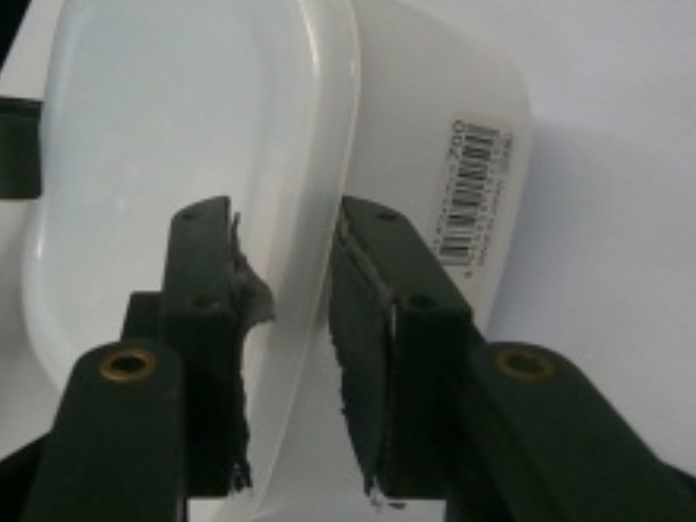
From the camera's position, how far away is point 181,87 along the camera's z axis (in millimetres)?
141

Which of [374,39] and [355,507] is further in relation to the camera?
[355,507]

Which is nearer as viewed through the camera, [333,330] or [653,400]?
[333,330]

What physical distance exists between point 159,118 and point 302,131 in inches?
2.68

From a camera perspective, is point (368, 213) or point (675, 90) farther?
point (675, 90)

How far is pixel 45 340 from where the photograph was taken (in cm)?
19.5

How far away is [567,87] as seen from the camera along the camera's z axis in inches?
6.66

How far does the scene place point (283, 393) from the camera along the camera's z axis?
0.11 metres

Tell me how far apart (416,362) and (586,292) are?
8.9 cm

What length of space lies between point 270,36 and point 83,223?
10.2 cm

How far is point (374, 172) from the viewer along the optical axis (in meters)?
0.12

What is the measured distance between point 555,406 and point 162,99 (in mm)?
114

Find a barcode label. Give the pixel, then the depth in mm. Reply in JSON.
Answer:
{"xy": [476, 188], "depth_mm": 145}

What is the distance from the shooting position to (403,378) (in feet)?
0.25

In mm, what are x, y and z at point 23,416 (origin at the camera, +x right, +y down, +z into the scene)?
(-148, 72, 299)

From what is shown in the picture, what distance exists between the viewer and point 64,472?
2.02 inches

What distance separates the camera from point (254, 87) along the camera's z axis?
0.11 m

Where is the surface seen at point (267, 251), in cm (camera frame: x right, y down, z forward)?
(-1.2, -0.1, 10.4)
